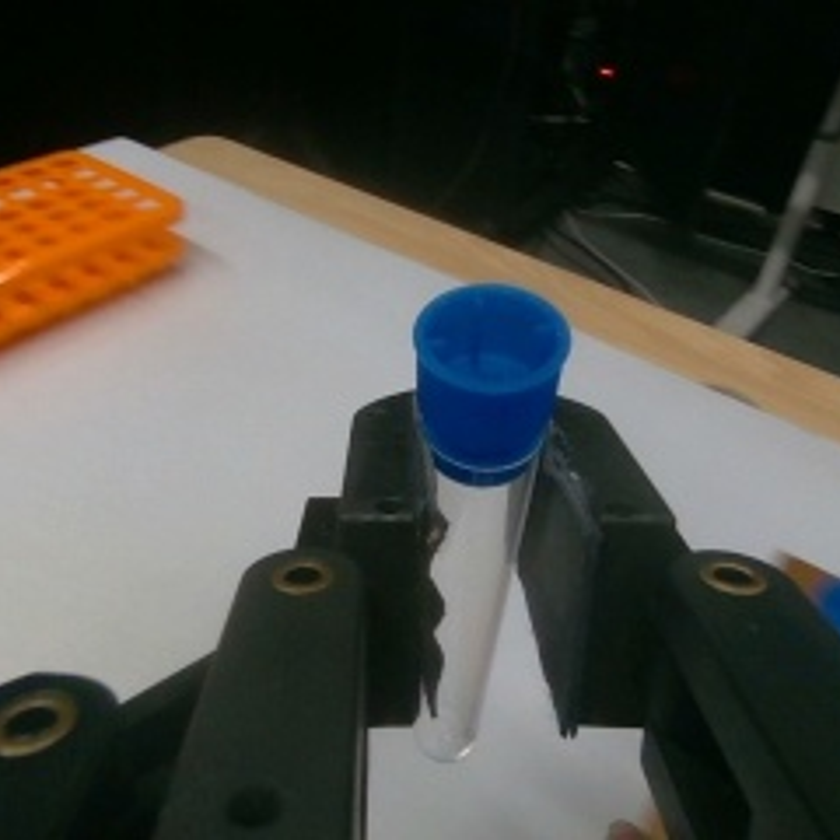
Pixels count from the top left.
Does the blue cap seen at column 488, row 327 measure wider than 0.029m across? Format: JSON
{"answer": false}
how long is the thing, the blue cap seen at column 488, row 327
Answer in m. Format: JSON
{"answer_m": 0.020}
